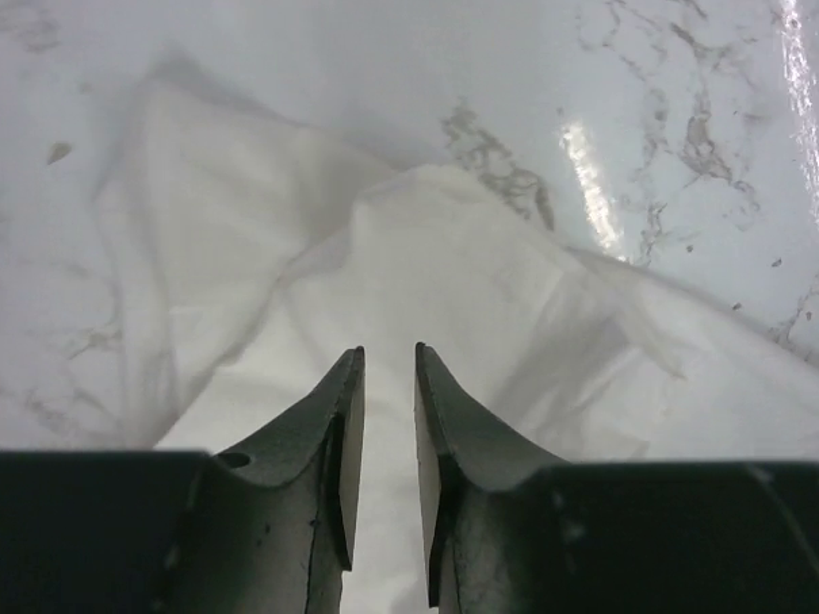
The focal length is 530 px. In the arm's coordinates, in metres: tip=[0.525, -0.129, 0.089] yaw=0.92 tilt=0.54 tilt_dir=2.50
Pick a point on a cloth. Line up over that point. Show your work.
Cloth: at (272, 249)
Where the gripper would land: (391, 277)
Offset right in the image ≈ -0.047 m
Offset up in the image ≈ 0.013 m
Image right, in the arm's axes = (cos(yaw), sin(yaw)) = (cos(0.92), sin(0.92)) = (0.606, 0.796)
Image up, in the arm's axes = (-sin(yaw), cos(yaw)) = (-0.796, 0.606)
Move = offset right · image right + offset up · image up = -0.047 · (0.606, 0.796) + 0.013 · (-0.796, 0.606) = (-0.039, -0.030) m
Target = tip + move = (0.525, -0.129) + (-0.039, -0.030) = (0.486, -0.159) m
Distance to move = √((-0.039)² + (-0.030)²) = 0.049 m
Already lined up (within 0.02 m)? 0.049 ≥ 0.02, so no
